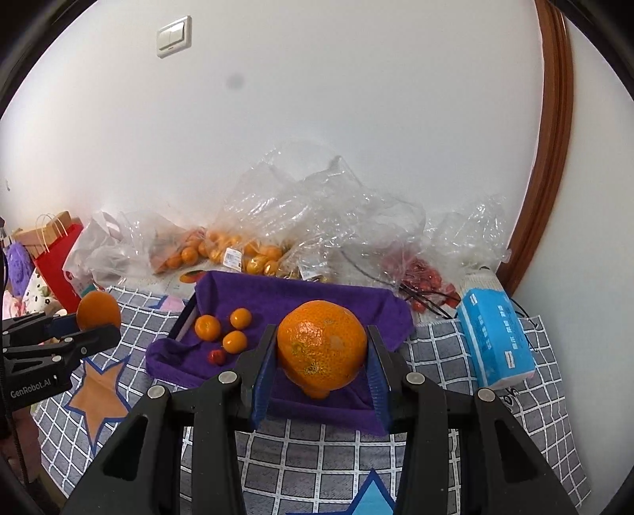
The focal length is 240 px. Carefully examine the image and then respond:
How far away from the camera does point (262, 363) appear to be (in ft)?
0.281

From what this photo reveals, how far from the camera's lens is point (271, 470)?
206 millimetres

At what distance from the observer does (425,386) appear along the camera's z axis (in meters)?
0.071

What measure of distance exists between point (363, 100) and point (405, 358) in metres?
0.429

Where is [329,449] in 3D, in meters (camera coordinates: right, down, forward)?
(0.009, 0.209, 0.229)

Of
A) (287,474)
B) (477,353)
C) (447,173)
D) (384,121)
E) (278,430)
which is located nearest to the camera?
(287,474)

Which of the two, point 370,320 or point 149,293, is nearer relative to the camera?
point 370,320

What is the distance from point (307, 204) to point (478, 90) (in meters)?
0.409

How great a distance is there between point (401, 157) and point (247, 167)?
30.4 cm

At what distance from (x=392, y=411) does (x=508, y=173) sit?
1.811 ft

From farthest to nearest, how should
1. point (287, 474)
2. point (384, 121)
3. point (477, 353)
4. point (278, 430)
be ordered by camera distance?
point (384, 121), point (477, 353), point (278, 430), point (287, 474)

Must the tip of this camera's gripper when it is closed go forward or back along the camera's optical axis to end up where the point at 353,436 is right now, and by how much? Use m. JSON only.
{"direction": "forward", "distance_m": 0.109}

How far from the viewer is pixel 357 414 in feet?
0.769

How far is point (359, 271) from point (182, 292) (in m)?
0.339

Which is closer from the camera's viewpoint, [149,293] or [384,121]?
[384,121]

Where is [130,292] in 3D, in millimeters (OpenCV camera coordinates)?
(-412, 50, 406)

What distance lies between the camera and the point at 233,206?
16.78 inches

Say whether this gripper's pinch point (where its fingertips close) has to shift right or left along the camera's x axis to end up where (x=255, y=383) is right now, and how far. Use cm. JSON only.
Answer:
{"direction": "left", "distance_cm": 2.3}

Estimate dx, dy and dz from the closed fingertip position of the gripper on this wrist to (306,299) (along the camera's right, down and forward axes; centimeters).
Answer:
(-2.7, 1.2, 27.1)

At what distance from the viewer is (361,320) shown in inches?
14.53

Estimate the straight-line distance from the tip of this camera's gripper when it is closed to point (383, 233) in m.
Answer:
0.243

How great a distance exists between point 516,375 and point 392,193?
38.9 centimetres

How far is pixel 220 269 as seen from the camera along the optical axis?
0.483 m

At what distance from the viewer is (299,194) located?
1.401ft

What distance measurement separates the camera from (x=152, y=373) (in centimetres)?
27.4

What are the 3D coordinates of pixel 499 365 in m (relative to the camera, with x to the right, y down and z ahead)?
(0.229, 0.124, 0.237)

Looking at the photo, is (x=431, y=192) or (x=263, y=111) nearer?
(x=263, y=111)
